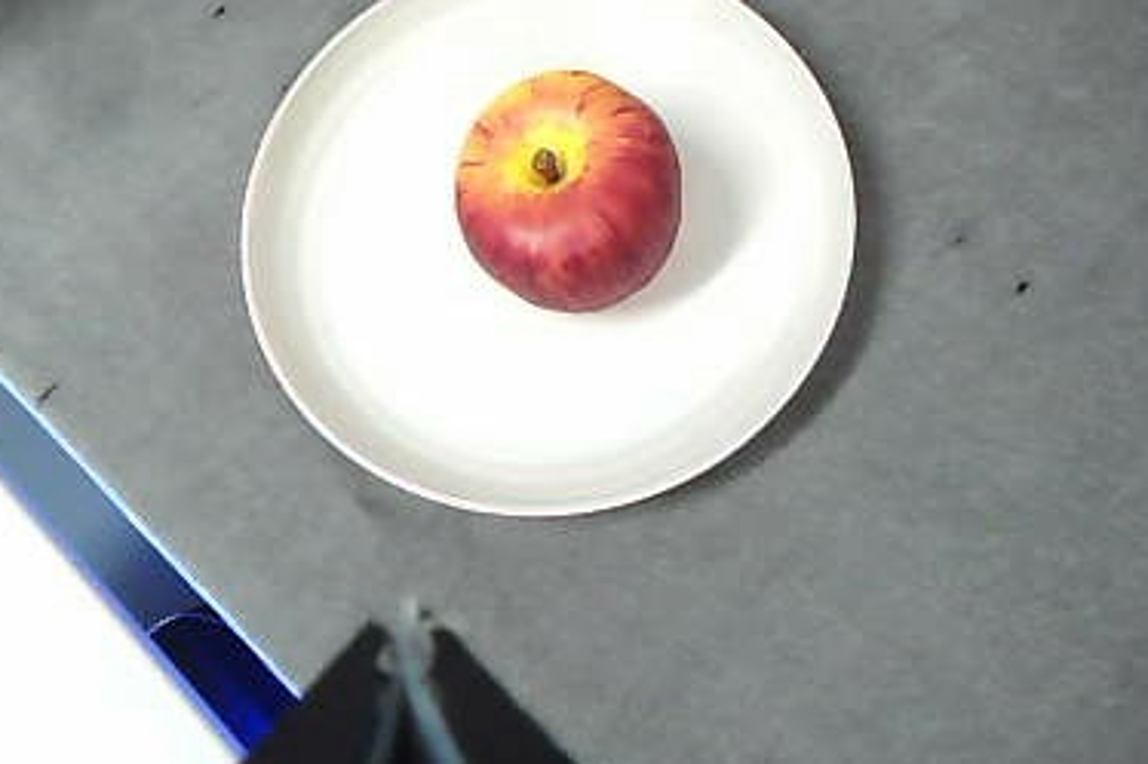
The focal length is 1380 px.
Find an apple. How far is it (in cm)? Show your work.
Pixel: (569, 173)
Edges: (567, 72), (567, 311)
Apparent span = 311 - 72 = 239 px
Actual span ~ 7.3 cm
Depth = focal length * actual span / apparent span = 1380 * 7.3 / 239 = 42.2 cm
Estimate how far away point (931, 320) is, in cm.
44.5
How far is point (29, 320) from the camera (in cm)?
49.7
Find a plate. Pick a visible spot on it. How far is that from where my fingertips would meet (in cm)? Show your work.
Where the fingertips would meet: pixel (419, 652), depth ~ 13.4 cm
Plate: pixel (474, 397), depth ~ 45.8 cm
Ahead = object depth - fingertip depth = 45.8 - 13.4 = 32.4 cm
Right of the fingertips ~ 1.8 cm
Down from the fingertips ~ -2.2 cm
Straight-line distance = sqrt(ahead**2 + right**2 + down**2) = sqrt(32.4**2 + 1.8**2 + (-2.2)**2) = 32.5 cm
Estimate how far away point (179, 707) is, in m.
0.447
